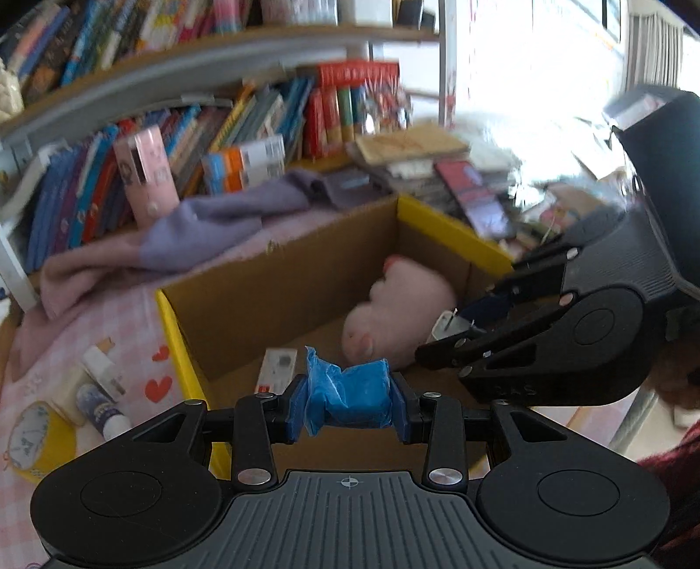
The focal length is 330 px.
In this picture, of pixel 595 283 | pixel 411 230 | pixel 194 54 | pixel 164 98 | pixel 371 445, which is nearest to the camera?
pixel 595 283

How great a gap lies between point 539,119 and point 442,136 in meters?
1.05

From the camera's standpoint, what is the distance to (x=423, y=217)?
0.29m

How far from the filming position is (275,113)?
543 millimetres

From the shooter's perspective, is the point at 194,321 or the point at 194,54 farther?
the point at 194,54

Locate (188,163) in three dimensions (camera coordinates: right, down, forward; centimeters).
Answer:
(-29.5, -24.9, 50.0)

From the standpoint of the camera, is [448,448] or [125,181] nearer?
[448,448]

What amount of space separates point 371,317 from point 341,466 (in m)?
0.12

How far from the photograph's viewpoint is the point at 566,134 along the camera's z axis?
1147 millimetres

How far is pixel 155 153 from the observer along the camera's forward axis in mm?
397

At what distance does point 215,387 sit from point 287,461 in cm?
10.3

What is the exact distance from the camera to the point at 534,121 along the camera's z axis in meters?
1.09

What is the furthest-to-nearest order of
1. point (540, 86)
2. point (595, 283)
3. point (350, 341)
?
1. point (540, 86)
2. point (350, 341)
3. point (595, 283)

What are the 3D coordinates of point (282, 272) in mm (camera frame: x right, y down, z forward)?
(-58, -25, 272)

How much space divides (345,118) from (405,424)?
29.45 inches

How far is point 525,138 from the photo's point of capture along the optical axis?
0.97 metres

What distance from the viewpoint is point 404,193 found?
0.49 metres

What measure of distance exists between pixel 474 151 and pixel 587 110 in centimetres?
196.8

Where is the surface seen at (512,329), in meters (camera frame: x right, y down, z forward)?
(0.070, 0.012, 0.131)

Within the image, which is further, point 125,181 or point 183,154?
point 183,154

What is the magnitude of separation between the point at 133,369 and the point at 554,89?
2.03 metres

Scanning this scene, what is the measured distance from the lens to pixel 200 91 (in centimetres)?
53.5

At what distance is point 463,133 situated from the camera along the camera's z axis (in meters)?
0.62
